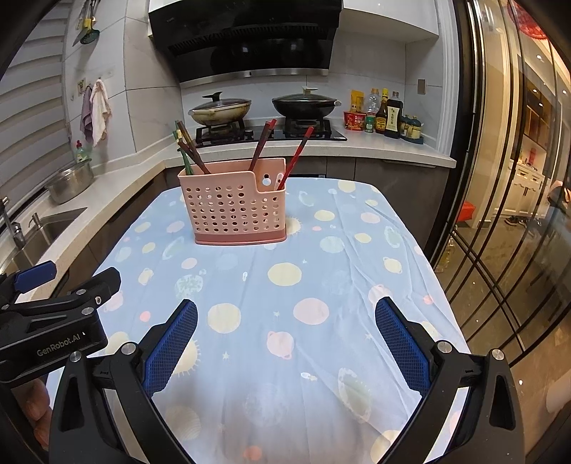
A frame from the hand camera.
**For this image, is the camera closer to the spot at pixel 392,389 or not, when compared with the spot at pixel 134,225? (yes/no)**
yes

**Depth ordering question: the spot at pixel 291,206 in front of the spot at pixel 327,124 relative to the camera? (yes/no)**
yes

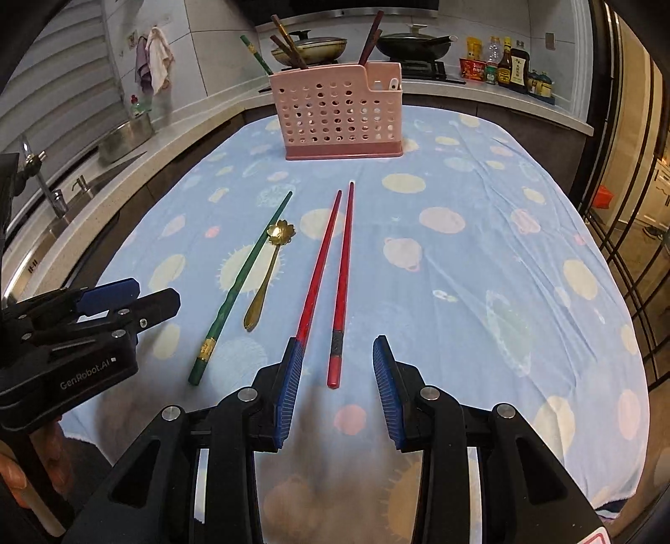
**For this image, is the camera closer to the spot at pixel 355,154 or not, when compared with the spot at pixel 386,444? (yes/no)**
no

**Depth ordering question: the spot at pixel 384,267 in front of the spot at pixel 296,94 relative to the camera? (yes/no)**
yes

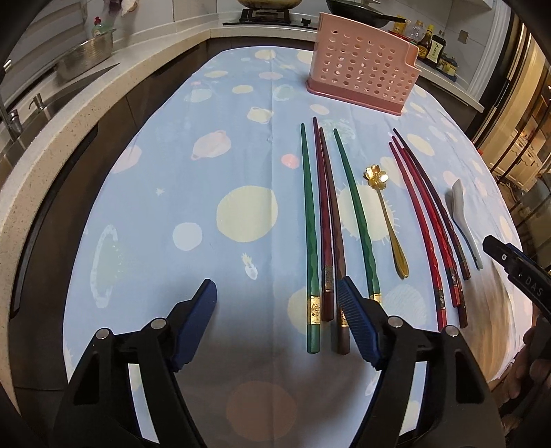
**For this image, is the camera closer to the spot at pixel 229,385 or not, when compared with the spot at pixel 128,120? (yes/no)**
yes

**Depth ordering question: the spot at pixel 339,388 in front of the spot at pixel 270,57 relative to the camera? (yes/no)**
yes

